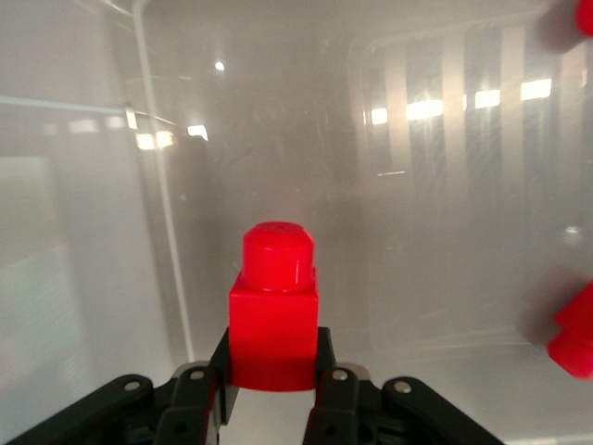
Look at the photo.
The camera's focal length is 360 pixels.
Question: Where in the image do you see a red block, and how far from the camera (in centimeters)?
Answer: (275, 306), 12 cm

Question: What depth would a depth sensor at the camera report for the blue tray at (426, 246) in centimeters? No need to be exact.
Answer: Not found

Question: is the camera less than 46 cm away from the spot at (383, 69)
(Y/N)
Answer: Y

